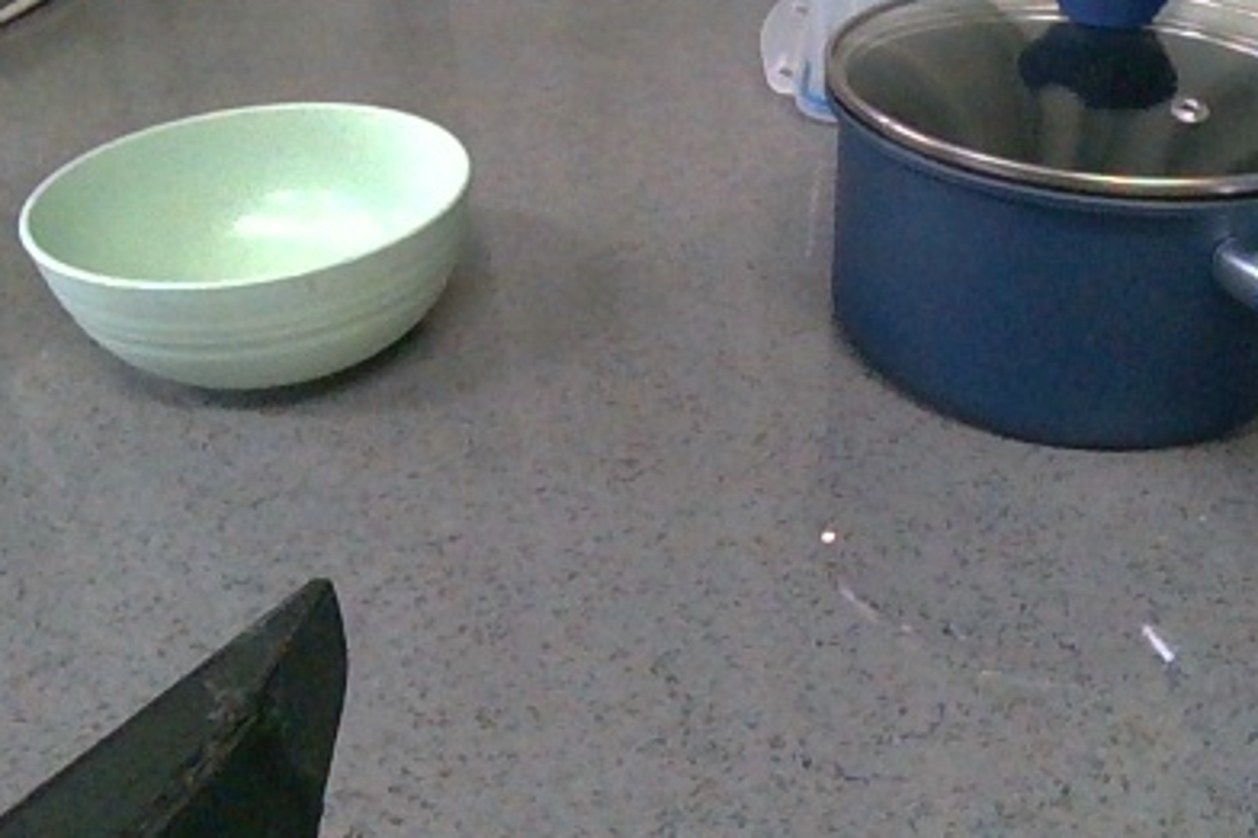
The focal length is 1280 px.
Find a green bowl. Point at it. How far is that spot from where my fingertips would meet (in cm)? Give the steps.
Where the fingertips would meet: pixel (843, 617), depth ~ 10.0 cm
Green bowl: pixel (251, 248), depth ~ 46.3 cm
Forward = object depth - fingertip depth = 46.3 - 10.0 = 36.3 cm
Right of the fingertips ~ -18.6 cm
Down from the fingertips ~ -5.2 cm
Total distance = sqrt(forward**2 + right**2 + down**2) = sqrt(36.3**2 + (-18.6)**2 + (-5.2)**2) = 41.1 cm
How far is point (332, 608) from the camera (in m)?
0.10
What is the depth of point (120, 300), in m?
0.36
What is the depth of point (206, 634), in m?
0.32
